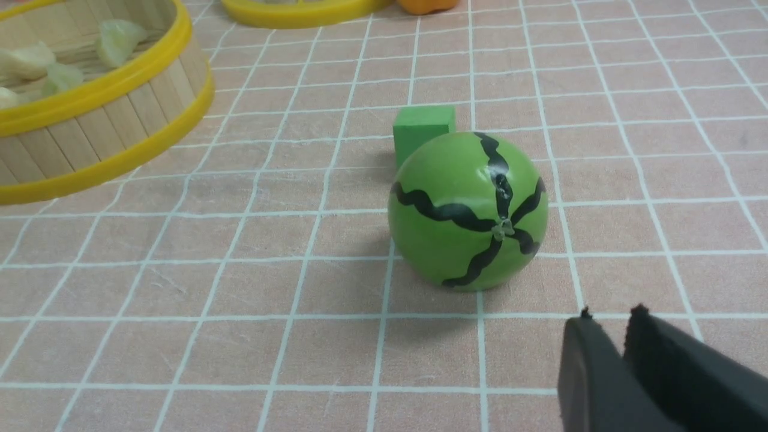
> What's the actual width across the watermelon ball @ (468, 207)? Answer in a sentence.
To fit around the watermelon ball @ (468, 207), the fingers should spread 7.3 cm.
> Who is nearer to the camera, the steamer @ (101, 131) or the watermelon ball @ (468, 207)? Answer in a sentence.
The steamer @ (101, 131) and the watermelon ball @ (468, 207) differ in depth, and the closer of them is the watermelon ball.
